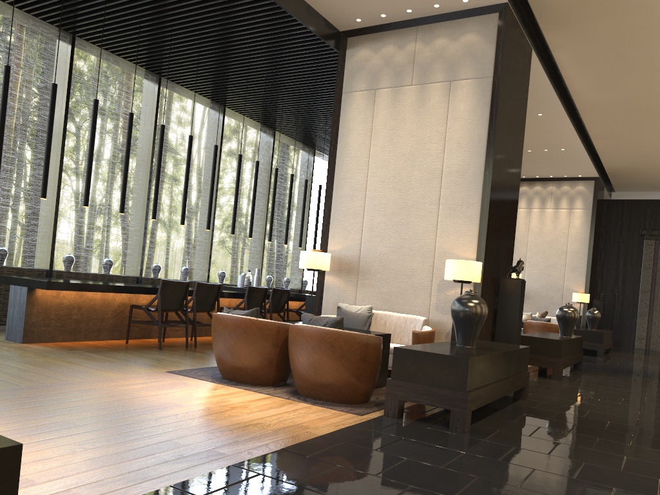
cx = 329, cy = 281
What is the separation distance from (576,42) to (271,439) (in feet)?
22.2

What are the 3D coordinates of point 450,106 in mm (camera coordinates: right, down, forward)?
(1370, -1991, 6504)

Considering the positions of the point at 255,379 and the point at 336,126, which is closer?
the point at 255,379

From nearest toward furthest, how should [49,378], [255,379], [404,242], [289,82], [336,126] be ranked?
[49,378] < [255,379] < [404,242] < [336,126] < [289,82]

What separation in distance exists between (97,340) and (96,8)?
155 inches

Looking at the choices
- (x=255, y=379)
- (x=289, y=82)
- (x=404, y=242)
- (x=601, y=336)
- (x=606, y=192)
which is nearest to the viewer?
(x=255, y=379)

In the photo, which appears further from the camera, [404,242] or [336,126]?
[336,126]

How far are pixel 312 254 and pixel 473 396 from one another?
324 centimetres

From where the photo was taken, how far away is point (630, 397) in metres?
6.32

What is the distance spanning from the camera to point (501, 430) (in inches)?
161

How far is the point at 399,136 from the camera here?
22.3 feet

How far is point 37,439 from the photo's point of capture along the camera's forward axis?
115 inches

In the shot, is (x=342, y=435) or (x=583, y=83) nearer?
(x=342, y=435)

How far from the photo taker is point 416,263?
6.61m

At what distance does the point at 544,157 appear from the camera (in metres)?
12.5

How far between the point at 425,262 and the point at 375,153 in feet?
4.97

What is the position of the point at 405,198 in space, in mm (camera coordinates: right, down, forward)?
(885, -972, 6728)

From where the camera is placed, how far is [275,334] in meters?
4.87

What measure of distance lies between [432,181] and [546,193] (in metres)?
9.07

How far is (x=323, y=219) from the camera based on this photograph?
727 cm

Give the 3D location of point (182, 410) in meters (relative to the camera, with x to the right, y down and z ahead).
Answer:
(-0.99, 0.87, 3.82)

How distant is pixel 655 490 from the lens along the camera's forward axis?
3.02 metres

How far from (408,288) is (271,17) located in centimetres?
349
